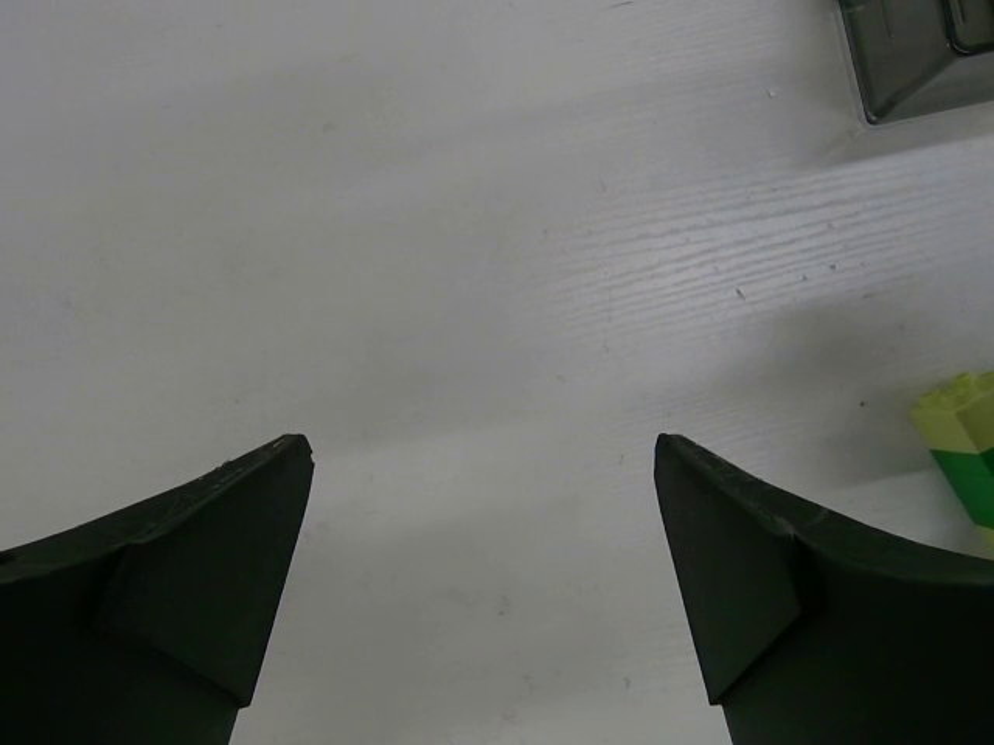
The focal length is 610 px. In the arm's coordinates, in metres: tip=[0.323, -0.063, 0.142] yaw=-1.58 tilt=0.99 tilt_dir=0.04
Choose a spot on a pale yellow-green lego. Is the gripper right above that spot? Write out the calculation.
Pale yellow-green lego: at (954, 415)
Going straight down, the gripper lands at: (508, 443)
Offset right in the image ≈ 0.180 m
Offset up in the image ≈ 0.011 m
Image right, in the arm's axes = (cos(yaw), sin(yaw)) = (cos(-1.58), sin(-1.58)) = (-0.009, -1.000)
Image up, in the arm's axes = (-sin(yaw), cos(yaw)) = (1.000, -0.009)
Move = offset right · image right + offset up · image up = 0.180 · (-0.009, -1.000) + 0.011 · (1.000, -0.009) = (0.009, -0.180) m
Target = tip + move = (0.323, -0.063) + (0.009, -0.180) = (0.332, -0.243) m
Distance to move = √(0.009² + (-0.180)²) = 0.180 m
Lined up (within 0.02 m)? 0.180 ≥ 0.02, so no
